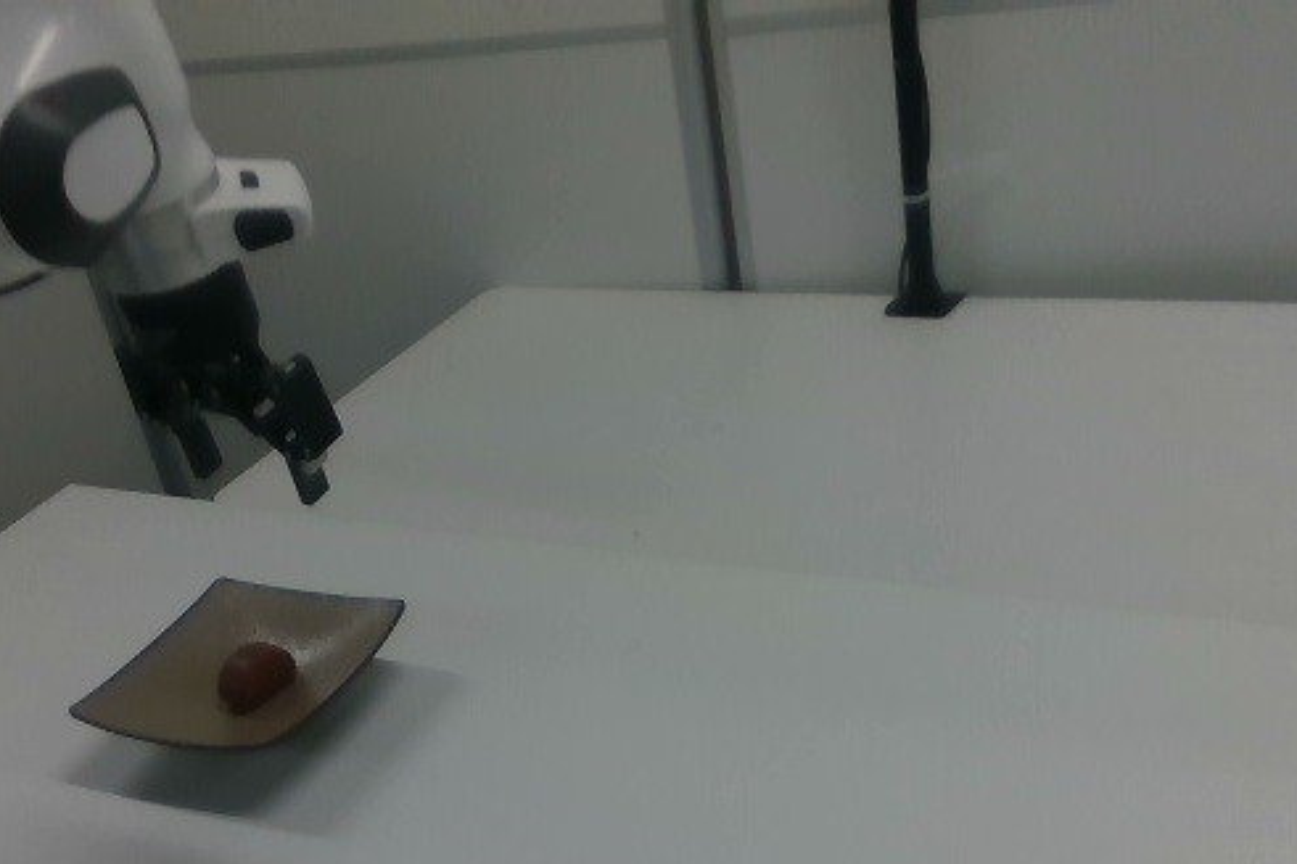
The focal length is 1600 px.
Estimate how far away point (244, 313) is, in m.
0.946
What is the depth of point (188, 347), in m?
0.933
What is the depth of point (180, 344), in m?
0.932
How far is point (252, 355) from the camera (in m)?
0.958
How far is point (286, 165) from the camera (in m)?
0.935
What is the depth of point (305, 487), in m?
1.009
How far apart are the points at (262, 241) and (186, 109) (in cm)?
8.1
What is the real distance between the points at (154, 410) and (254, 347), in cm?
11.5
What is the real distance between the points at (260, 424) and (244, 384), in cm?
2.6
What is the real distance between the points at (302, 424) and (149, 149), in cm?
19.1
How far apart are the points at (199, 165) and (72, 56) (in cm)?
10.3
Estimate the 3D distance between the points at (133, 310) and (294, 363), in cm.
9.6
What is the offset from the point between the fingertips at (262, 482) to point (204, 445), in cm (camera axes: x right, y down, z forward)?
-4.0, -2.5, 0.9
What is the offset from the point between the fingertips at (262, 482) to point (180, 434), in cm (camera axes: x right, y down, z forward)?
-5.2, -3.0, -0.6
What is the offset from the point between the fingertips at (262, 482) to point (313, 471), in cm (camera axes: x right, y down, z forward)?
4.1, -0.2, -4.6
